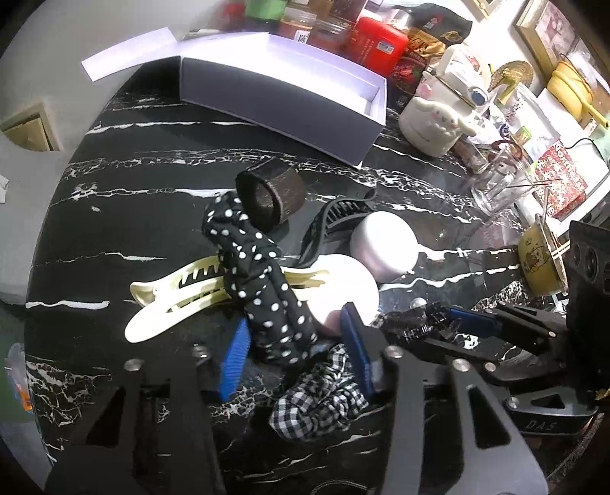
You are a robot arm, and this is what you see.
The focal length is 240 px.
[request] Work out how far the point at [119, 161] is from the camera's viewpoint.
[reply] 154 millimeters
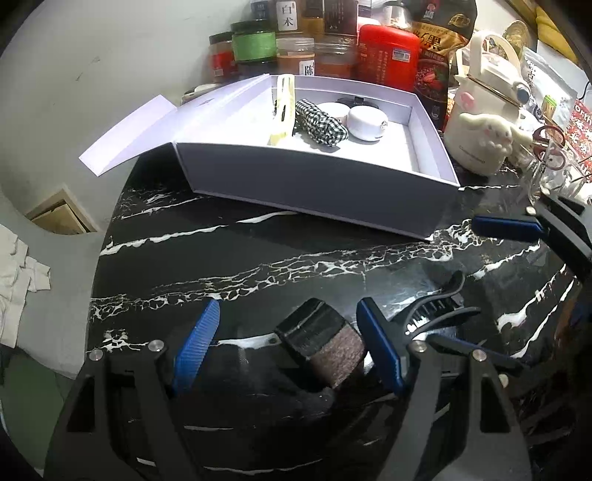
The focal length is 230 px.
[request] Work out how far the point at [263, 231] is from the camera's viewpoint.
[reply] 177 millimeters
